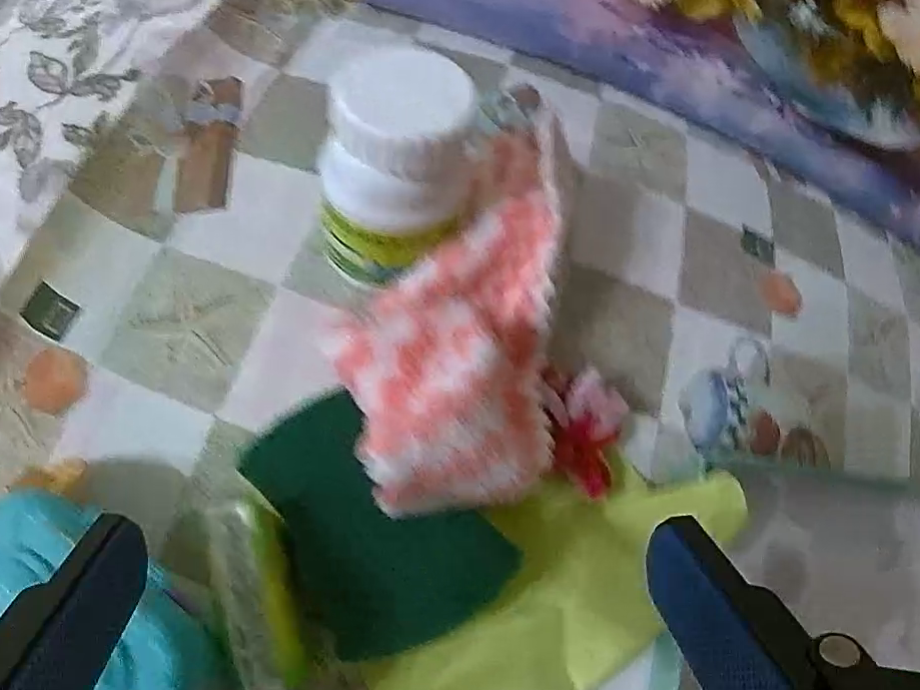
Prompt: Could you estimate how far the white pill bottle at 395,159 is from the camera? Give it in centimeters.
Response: ~19.5 cm.

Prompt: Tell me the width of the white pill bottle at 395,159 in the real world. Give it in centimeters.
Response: ~5.6 cm.

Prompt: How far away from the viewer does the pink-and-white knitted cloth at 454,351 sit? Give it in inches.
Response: ~7.7 in.

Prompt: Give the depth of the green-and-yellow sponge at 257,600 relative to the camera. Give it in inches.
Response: ~7.0 in.

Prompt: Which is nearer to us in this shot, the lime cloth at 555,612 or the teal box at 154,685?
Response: The teal box.

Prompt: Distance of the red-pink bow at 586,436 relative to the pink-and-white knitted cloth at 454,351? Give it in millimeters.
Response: ~80 mm.

